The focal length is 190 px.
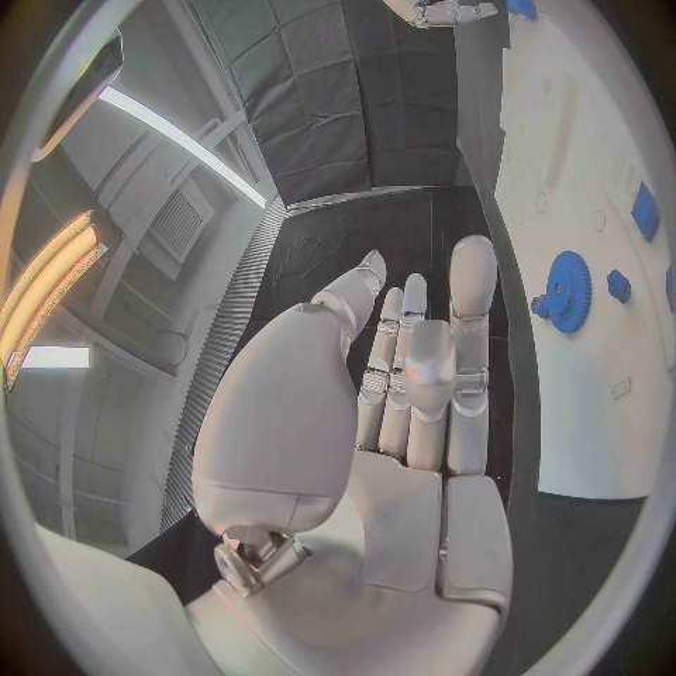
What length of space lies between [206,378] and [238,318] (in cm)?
37.9

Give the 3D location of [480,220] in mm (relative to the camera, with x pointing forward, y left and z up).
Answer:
(740, -702, 481)

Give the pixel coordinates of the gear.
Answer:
(568, 292)

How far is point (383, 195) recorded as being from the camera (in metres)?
1.064

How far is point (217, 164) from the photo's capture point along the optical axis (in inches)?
43.13

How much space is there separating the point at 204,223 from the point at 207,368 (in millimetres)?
1342

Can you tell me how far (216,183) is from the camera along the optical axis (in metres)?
1.608

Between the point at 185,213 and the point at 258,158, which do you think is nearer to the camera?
the point at 185,213

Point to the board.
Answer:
(592, 141)

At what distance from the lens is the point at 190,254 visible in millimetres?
1472

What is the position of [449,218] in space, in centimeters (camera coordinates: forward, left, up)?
(81.1, -55.4, 49.3)

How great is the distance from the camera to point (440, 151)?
2.573 ft

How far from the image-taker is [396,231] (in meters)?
0.907

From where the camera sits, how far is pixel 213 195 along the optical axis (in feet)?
5.270

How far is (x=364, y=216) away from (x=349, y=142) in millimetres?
370

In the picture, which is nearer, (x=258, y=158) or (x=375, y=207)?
(x=375, y=207)

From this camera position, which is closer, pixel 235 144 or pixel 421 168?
pixel 421 168

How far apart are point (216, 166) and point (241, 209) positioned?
0.767m

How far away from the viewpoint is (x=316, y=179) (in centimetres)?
113.8
